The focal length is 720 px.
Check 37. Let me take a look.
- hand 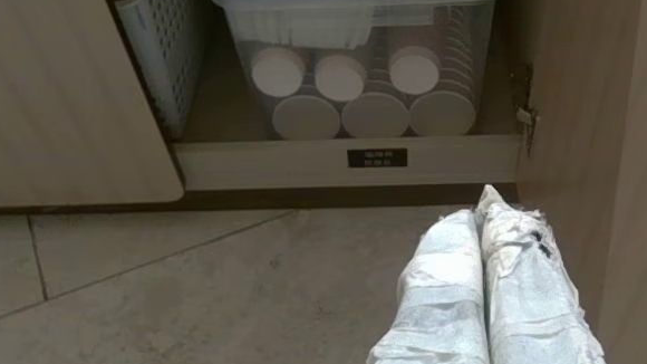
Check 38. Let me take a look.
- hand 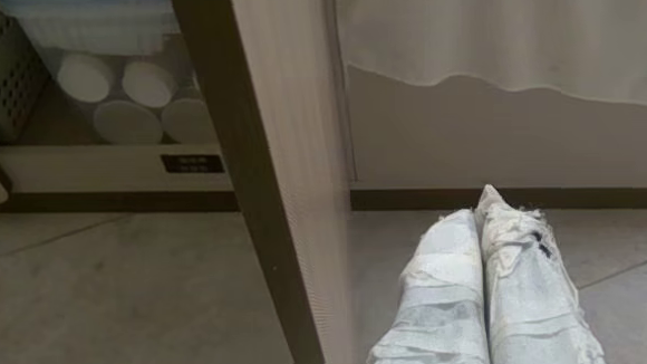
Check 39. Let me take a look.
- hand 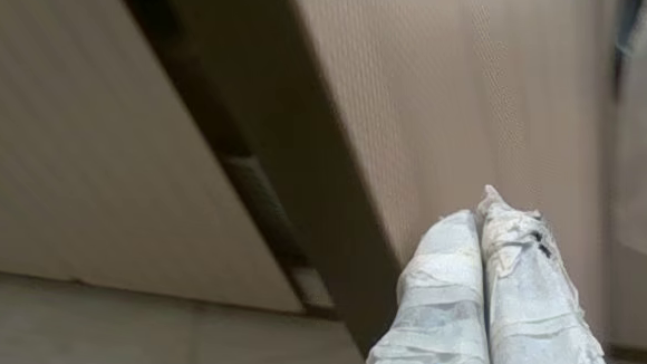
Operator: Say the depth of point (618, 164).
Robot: Approximately 62 cm.
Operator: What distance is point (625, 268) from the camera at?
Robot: It's about 71 cm away.
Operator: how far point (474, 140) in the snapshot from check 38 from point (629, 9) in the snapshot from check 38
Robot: The distance is about 22 cm.
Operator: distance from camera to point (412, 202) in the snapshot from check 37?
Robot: Roughly 94 cm.
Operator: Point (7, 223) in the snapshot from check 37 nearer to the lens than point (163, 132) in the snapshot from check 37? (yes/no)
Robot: No
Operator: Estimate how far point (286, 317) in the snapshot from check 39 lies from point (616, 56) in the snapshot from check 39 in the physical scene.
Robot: Close to 68 cm.
